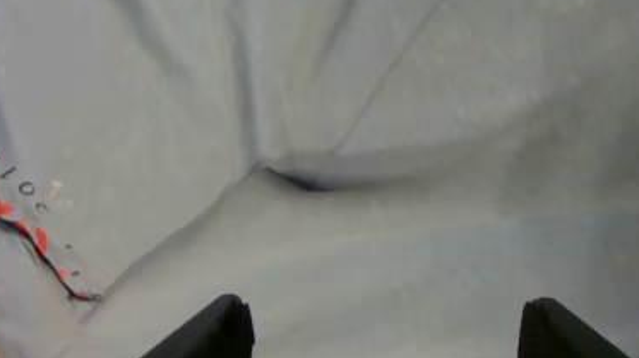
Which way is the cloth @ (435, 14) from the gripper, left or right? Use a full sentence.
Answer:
Relative to the gripper, the cloth @ (435, 14) is on the right.
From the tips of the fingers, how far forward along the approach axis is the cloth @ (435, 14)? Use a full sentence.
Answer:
Projected onto the approach axis, the distance from the fingertips to the cloth @ (435, 14) comes to 113mm.
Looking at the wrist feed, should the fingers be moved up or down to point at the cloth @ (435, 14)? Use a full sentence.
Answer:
In my own camera frame, to point at the cloth @ (435, 14) I have to go up.
